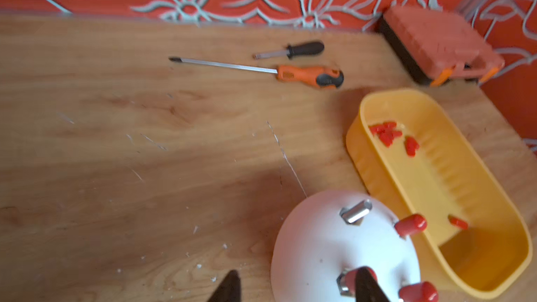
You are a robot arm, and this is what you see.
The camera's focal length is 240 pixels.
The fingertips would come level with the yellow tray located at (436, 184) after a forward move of 24.2 centimetres.
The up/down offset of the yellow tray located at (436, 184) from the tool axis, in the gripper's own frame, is 12.6 centimetres down.
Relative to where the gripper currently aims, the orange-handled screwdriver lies 4.3 centimetres to the right and 1.3 centimetres up.
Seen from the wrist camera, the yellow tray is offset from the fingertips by 22.1 centimetres to the right.
